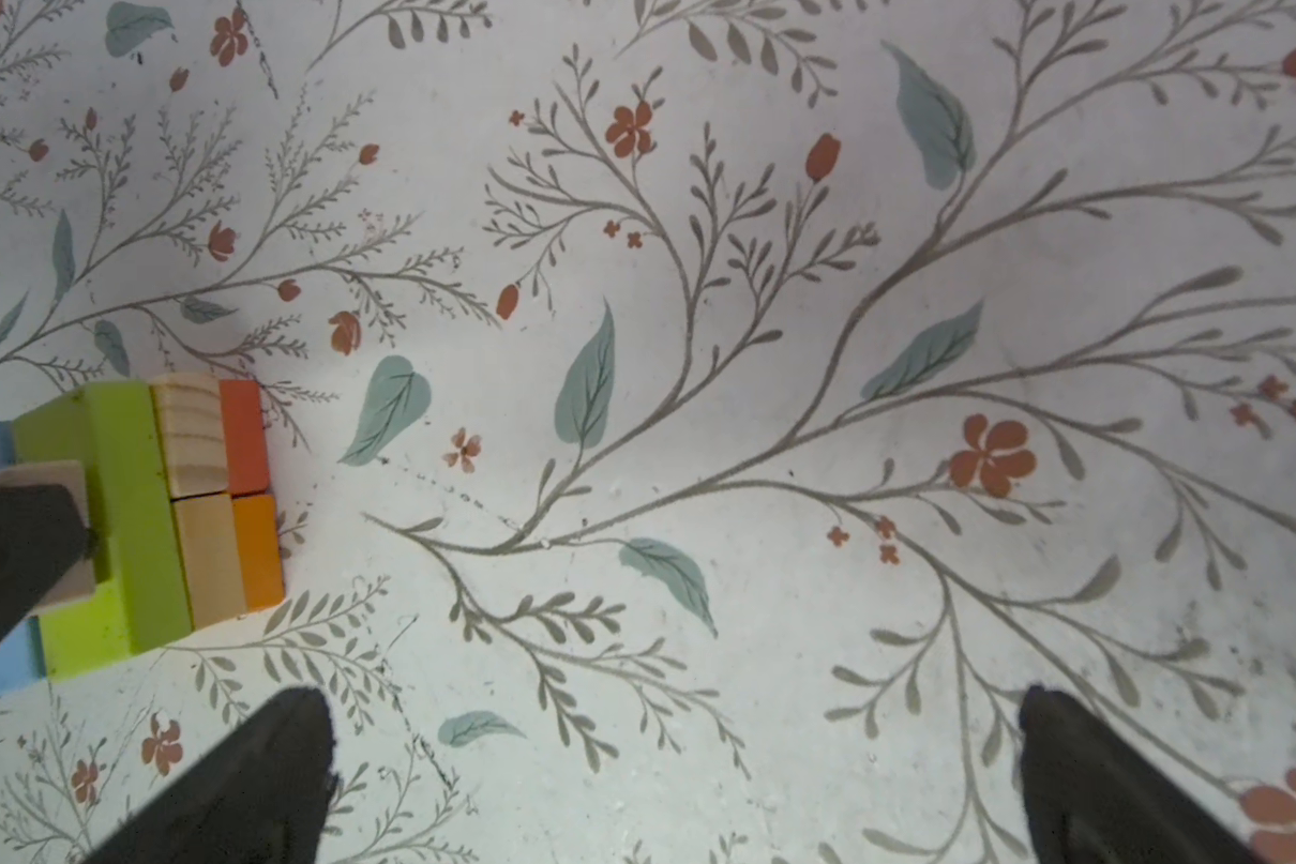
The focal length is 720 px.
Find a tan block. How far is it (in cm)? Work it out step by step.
Location: (187, 396)
Endpoints: (183, 374), (203, 493)
Size in pixels = sqrt((203 - 183)^2 + (493 - 374)^2) = 121 px
Physical size ≈ 2.9 cm
Distance from the camera = focal length * physical size / size in pixels = 720 * 2.9 / 121 = 17.3 cm
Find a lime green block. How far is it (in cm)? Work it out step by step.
Location: (95, 427)
Endpoints: (76, 391), (121, 659)
Size in pixels = sqrt((121 - 76)^2 + (659 - 391)^2) = 272 px
Physical size ≈ 5.8 cm
Distance from the camera = focal length * physical size / size in pixels = 720 * 5.8 / 272 = 15.4 cm
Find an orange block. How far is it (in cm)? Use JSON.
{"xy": [252, 508], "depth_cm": 19.6}
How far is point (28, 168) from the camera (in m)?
0.253
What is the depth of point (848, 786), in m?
0.149
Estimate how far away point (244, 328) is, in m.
0.214
